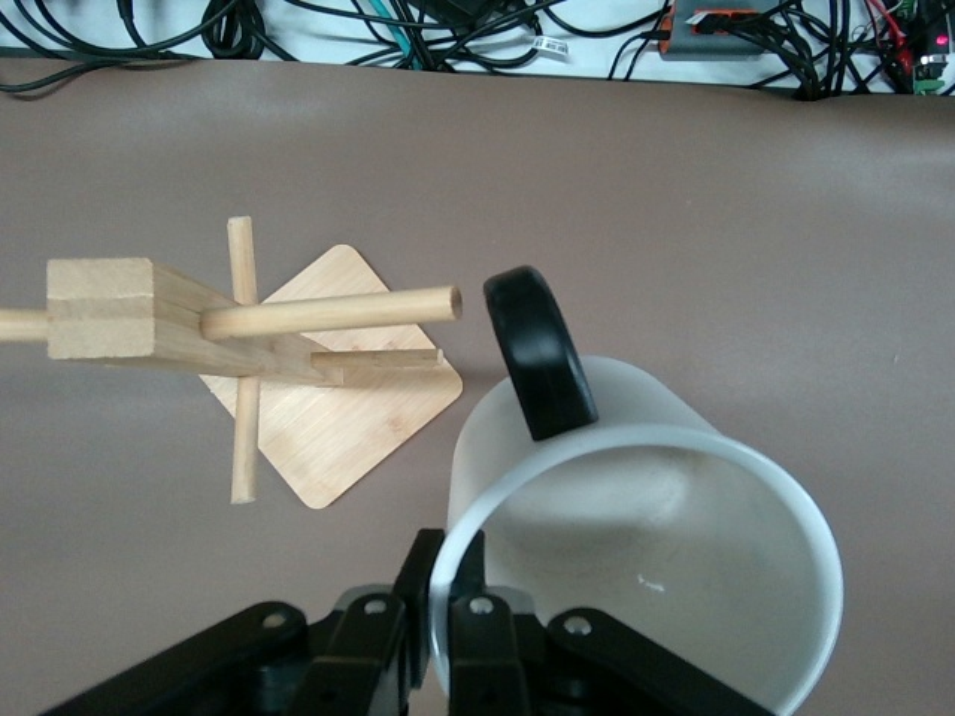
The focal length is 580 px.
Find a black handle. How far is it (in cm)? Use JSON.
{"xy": [537, 352], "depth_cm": 13.1}
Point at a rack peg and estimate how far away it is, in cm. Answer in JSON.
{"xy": [330, 313], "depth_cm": 16.2}
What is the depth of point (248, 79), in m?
0.488
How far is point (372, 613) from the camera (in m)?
0.116
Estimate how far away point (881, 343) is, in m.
0.522
